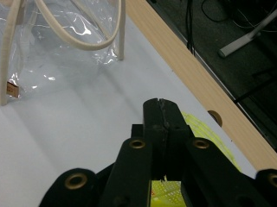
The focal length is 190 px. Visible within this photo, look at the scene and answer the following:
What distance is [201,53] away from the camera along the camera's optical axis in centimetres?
133.0

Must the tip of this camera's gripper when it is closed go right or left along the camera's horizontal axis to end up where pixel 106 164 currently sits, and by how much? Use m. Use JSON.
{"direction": "left", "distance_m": 0.066}

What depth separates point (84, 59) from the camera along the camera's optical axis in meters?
0.393

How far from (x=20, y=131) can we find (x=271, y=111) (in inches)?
58.00

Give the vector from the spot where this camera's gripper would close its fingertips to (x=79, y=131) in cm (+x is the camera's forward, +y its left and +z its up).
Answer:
(22.5, 11.7, -4.2)

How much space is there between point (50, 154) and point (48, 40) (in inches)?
9.15

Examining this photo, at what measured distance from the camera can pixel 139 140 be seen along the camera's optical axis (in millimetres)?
77

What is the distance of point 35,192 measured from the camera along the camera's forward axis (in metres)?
0.291

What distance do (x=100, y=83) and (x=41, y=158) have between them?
0.172 m

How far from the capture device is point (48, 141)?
1.051 feet

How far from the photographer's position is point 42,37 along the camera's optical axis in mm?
387

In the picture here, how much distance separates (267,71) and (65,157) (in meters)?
1.299

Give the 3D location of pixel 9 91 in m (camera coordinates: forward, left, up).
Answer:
(0.306, 0.208, 0.019)

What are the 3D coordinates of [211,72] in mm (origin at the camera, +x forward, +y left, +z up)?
(1284, -505, 212)

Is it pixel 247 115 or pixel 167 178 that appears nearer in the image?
pixel 167 178

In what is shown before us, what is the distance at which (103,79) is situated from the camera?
0.385m

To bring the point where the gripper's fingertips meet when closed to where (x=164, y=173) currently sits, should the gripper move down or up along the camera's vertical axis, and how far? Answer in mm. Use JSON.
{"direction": "down", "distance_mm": 23}

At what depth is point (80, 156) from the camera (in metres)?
0.323

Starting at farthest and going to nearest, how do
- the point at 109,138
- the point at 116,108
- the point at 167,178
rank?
the point at 116,108 → the point at 109,138 → the point at 167,178

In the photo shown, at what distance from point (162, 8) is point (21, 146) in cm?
140.0

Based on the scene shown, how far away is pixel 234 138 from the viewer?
1.393 feet

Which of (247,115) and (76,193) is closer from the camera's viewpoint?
(76,193)

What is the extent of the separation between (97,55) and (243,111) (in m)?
1.145

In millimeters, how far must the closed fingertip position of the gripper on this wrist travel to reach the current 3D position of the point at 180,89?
318

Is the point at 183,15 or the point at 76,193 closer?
the point at 76,193

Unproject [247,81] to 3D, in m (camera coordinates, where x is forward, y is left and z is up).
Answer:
(1.330, -0.788, 0.159)

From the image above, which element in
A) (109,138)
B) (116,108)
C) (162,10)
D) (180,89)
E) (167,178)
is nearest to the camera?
(167,178)
